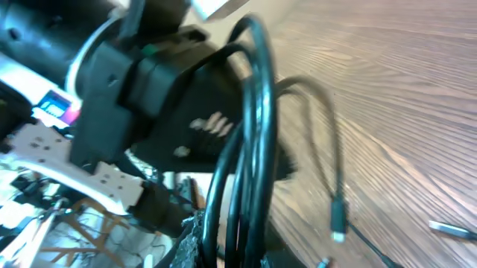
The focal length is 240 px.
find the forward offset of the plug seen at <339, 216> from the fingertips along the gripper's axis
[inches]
The plug seen at <339, 216>: 7.4 inches.

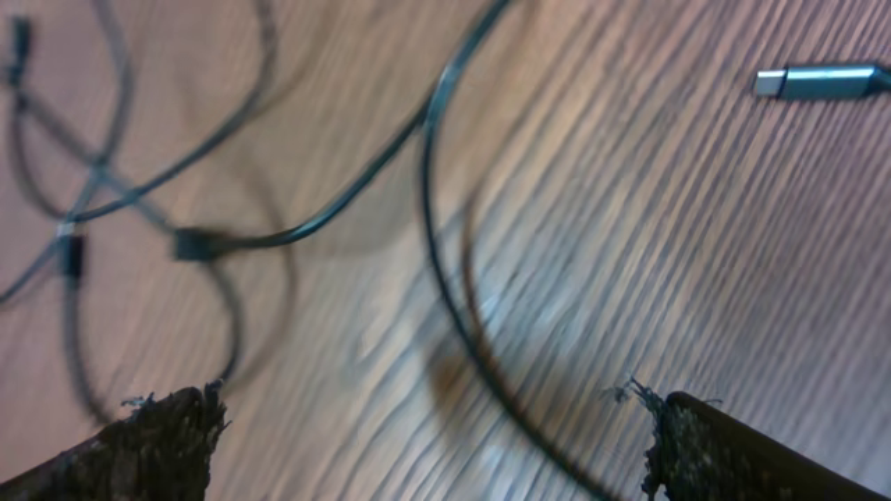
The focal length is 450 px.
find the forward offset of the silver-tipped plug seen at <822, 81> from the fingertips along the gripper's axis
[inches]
The silver-tipped plug seen at <822, 81>: 3.0 inches.

